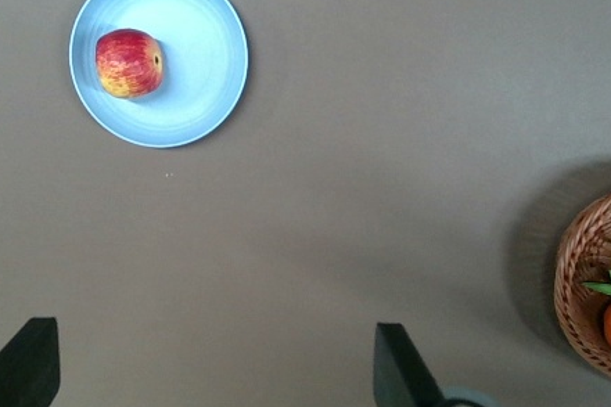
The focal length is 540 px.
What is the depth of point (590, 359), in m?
0.60
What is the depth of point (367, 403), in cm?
67.9
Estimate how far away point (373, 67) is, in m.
0.61
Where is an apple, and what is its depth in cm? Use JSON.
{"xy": [128, 54], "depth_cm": 54.4}
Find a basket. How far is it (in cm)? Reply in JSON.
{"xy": [593, 248], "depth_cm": 60.5}
